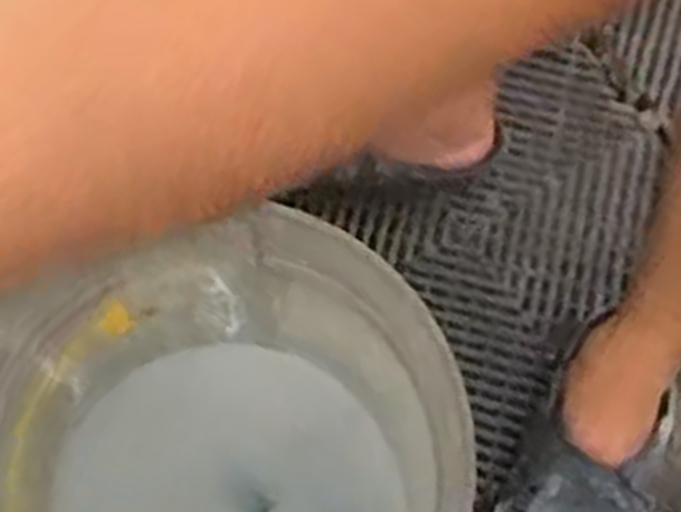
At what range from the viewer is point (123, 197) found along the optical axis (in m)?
0.27

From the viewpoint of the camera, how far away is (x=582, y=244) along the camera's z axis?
1061mm

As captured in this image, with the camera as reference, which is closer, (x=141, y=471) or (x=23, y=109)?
(x=23, y=109)

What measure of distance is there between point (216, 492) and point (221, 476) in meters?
0.01

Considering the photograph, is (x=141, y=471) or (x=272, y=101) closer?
(x=272, y=101)

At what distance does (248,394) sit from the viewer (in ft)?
3.24

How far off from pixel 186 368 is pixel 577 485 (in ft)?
1.01

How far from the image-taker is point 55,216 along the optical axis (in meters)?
0.28

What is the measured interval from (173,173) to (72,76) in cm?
2.9

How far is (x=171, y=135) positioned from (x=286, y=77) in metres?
0.03

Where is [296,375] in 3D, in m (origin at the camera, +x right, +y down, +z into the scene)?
(-0.035, 0.093, 0.990)

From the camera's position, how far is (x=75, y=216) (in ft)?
0.90

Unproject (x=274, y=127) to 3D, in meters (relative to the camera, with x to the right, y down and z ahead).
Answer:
(-0.013, -0.025, 0.249)

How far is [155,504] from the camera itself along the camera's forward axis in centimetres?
95.6

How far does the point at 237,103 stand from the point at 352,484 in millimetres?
724

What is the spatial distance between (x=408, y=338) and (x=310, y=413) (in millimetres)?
204

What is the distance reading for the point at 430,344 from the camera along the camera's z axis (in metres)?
0.78

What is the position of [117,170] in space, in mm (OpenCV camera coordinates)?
(-47, -18, 266)

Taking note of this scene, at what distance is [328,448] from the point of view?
37.84 inches

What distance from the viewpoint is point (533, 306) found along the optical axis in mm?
1066
